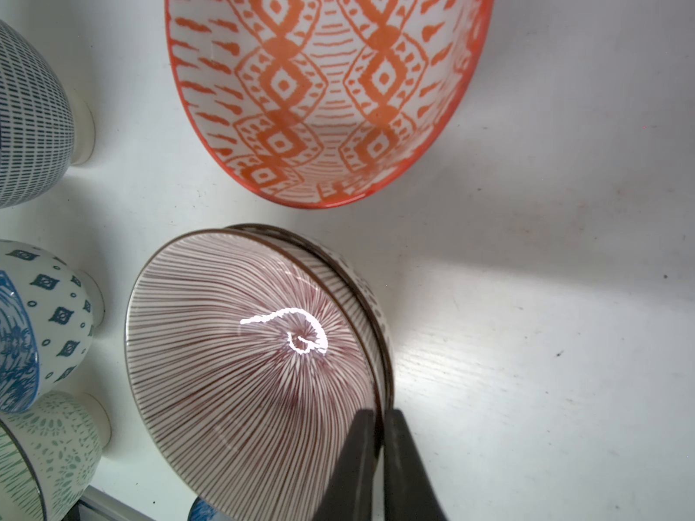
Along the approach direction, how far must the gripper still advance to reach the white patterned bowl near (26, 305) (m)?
Approximately 0.081 metres.

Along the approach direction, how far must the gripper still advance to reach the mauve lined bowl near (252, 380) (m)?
Approximately 0.040 metres.

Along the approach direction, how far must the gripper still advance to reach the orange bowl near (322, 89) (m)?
Approximately 0.099 metres.

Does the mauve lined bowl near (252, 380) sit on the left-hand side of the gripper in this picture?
yep

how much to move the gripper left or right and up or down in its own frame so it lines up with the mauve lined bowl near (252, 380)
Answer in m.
You'd move 0.059 metres to the left and 0.026 metres down.

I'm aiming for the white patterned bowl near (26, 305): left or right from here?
Left!

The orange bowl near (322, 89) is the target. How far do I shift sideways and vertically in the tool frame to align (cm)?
The alignment correction needed for the orange bowl near (322, 89) in gripper coordinates is 2.5 centimetres to the left and 9.3 centimetres up.

